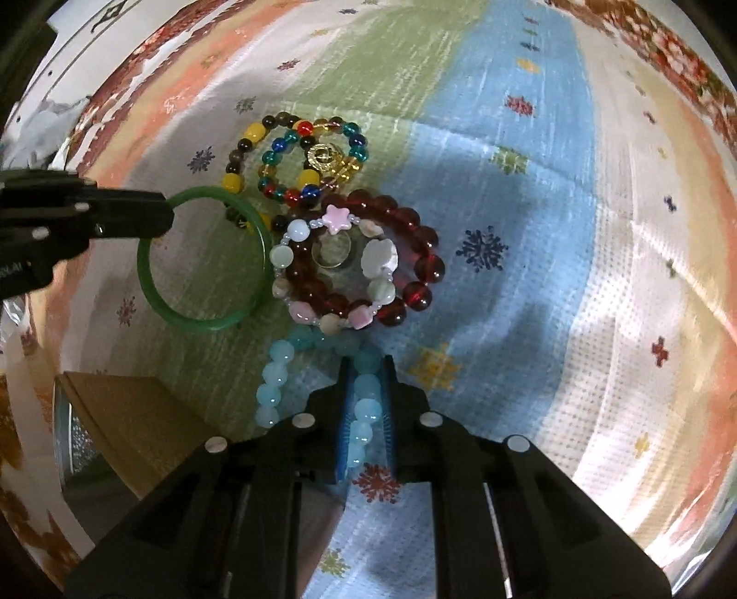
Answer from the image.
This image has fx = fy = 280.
Input: Which one's nearer, the point at (380, 80) or the point at (459, 181)?
Output: The point at (459, 181), by the look of it.
Input: Does the camera see the point at (183, 374) from a shorter distance than the point at (585, 418)? Answer yes or no.
Output: No.
Input: Compute the norm of the vector from the point at (280, 346) to the point at (380, 80). No need to be exact.
Output: About 18 centimetres.
Input: Find the distance between the point at (280, 346) and the camera. No need to be exact.
Output: Maybe 13 centimetres.
Input: So how far away from us is the point at (389, 506) in this picture? No need to be exact.
Output: Roughly 10 centimetres.
Input: How far into the scene is the point at (452, 352), counting from the camera? No need to be exact.
Output: 12 centimetres.
